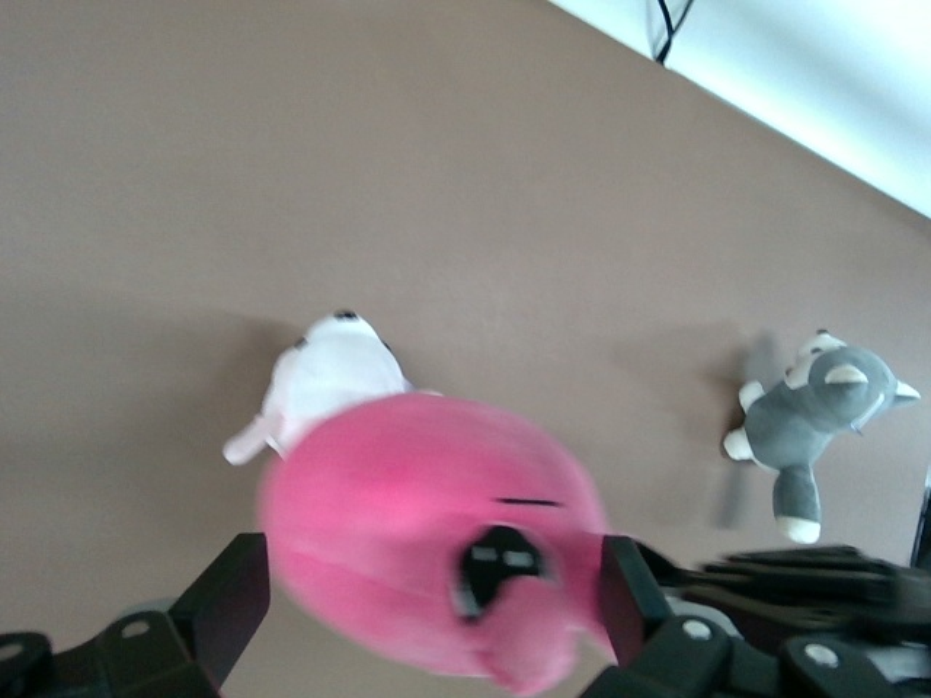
Q1. From the camera, how far is the pink toy located at (431, 524)? I need it in m. A rough figure will do.
A1. It's 0.17 m away.

